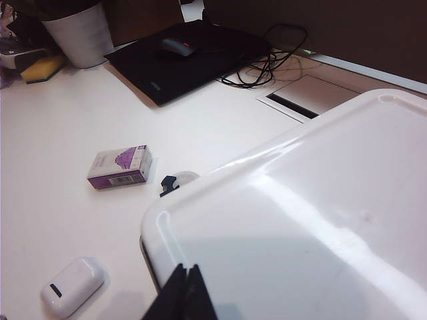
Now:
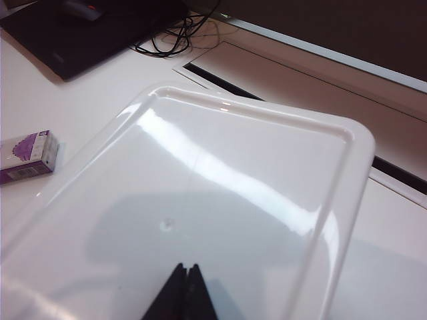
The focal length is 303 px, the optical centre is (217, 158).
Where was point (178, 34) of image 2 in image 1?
[262, 68]
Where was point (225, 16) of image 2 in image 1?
[309, 52]
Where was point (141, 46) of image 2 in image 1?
[227, 78]
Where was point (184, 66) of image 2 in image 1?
[267, 96]
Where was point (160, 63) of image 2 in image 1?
[244, 93]
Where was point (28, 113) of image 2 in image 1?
[127, 131]
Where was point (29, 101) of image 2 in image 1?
[128, 121]
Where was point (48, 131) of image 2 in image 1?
[145, 146]
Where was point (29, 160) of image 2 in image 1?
[129, 169]
